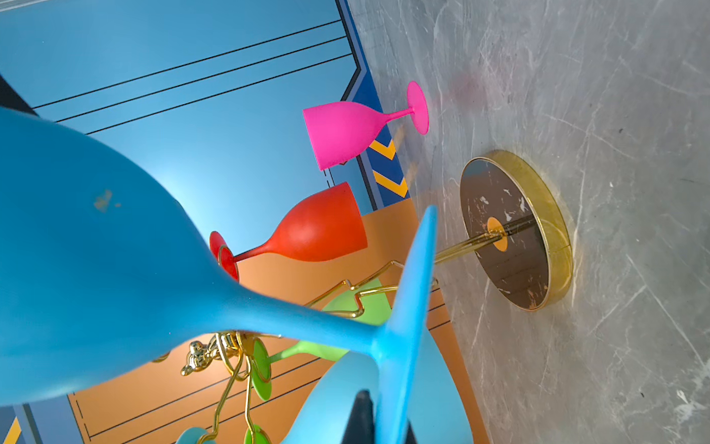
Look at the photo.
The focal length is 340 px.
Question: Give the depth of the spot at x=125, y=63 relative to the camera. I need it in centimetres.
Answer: 71.3 cm.

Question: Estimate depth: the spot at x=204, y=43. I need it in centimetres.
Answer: 72.4 cm.

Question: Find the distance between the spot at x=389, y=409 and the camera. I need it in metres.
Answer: 0.071 m.

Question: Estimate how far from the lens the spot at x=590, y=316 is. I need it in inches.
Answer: 10.7 in.

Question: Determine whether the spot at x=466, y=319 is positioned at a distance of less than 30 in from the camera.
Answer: Yes.

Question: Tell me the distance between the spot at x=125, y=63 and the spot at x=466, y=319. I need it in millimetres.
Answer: 812 mm.

